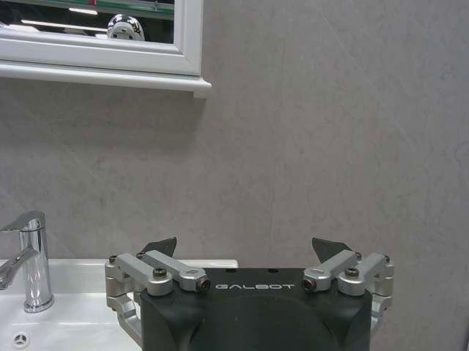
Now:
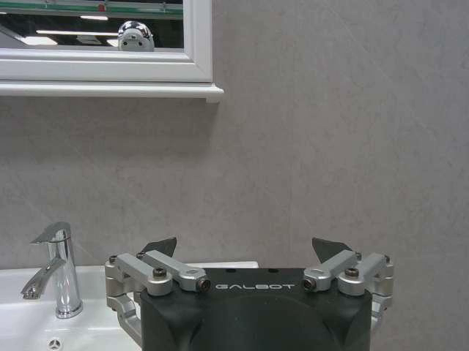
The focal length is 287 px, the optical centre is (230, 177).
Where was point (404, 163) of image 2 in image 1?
[385, 168]
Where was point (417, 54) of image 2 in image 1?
[400, 64]
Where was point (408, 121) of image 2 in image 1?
[390, 128]
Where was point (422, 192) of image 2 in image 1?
[400, 198]
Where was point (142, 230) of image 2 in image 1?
[121, 224]
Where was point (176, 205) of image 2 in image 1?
[157, 200]
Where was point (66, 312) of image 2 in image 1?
[35, 306]
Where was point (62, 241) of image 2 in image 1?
[35, 231]
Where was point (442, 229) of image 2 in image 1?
[417, 235]
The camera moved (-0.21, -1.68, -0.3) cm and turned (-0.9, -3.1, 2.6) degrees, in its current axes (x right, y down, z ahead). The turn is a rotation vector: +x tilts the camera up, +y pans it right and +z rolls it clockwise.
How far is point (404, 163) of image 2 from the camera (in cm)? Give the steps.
Match in image 1: (385, 168)
Lens distortion: small
Corrected for the turn = (385, 168) rotated by (0.9, 3.1, -2.6) degrees = (405, 156)
Parallax in y = 156 - 163 = -7 px, too small to triangulate
Estimated depth ≈ 67.8 cm
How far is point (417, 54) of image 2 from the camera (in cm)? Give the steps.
Match in image 1: (400, 64)
Lens distortion: small
Corrected for the turn = (400, 64) rotated by (0.9, 3.1, -2.6) degrees = (417, 46)
Parallax in y = 46 - 54 = -8 px, too small to triangulate
Estimated depth ≈ 64.1 cm
